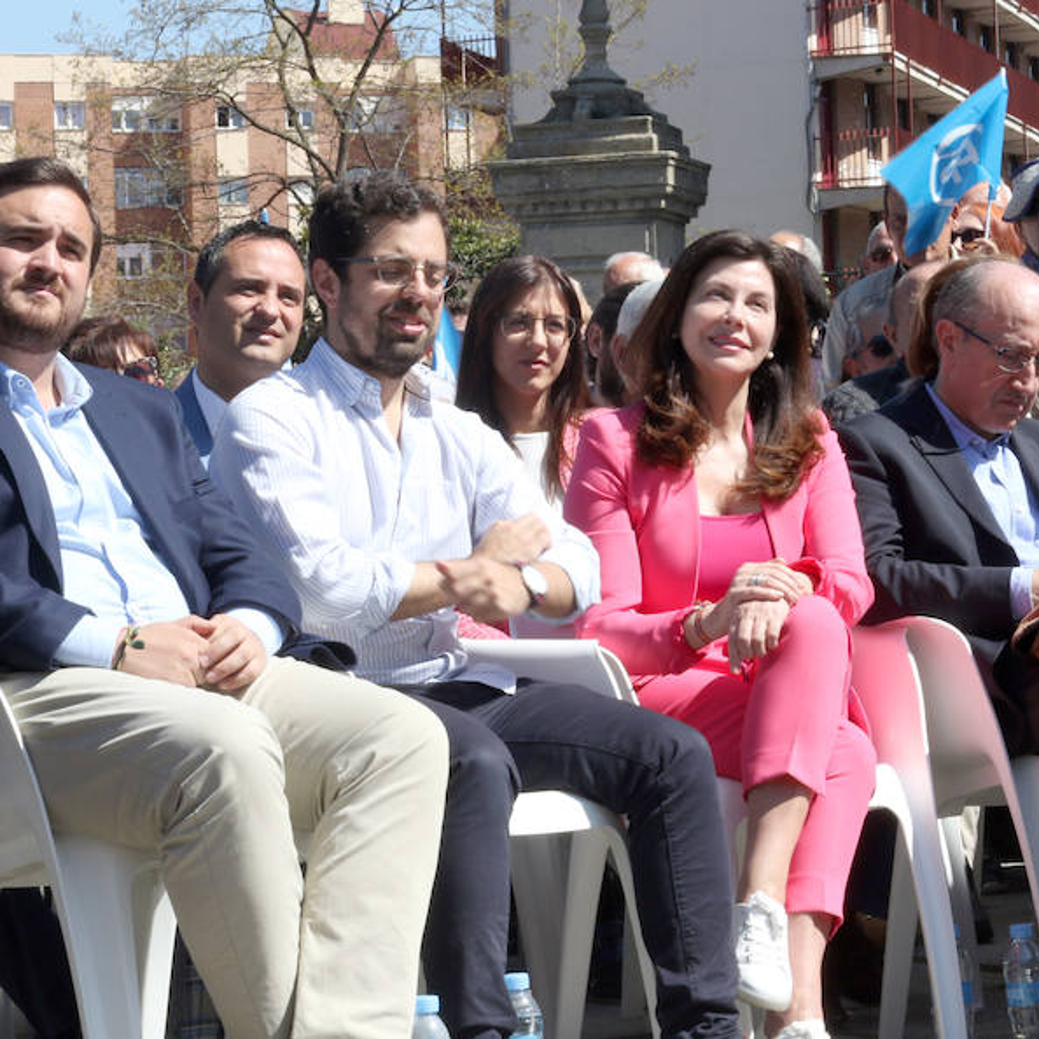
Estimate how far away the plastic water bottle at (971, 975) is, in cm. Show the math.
Edge pixels: (958, 926), (974, 1038)
Actual size ≈ 24.9 cm
Apparent size = √((974 - 958)² + (1038 - 926)²) = 113 px
Focal length ≈ 2380 px
Depth = focal length × actual size / apparent size = 2380 × 24.9 / 113 = 524.4 cm
